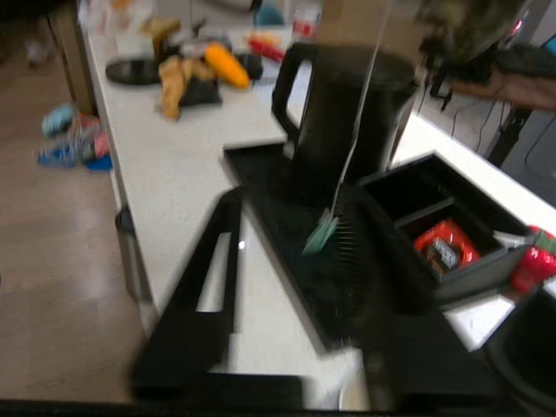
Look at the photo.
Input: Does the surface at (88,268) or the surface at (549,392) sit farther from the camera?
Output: The surface at (88,268)
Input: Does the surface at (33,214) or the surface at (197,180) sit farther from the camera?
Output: The surface at (33,214)
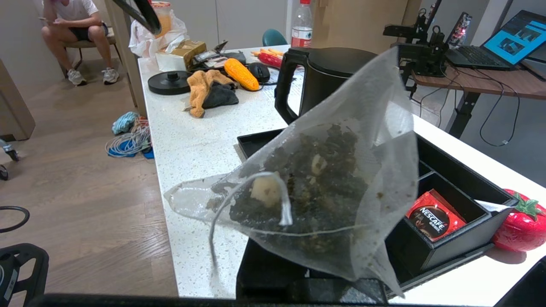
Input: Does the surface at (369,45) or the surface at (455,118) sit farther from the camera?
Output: The surface at (369,45)
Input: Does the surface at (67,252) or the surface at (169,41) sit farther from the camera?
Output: The surface at (67,252)
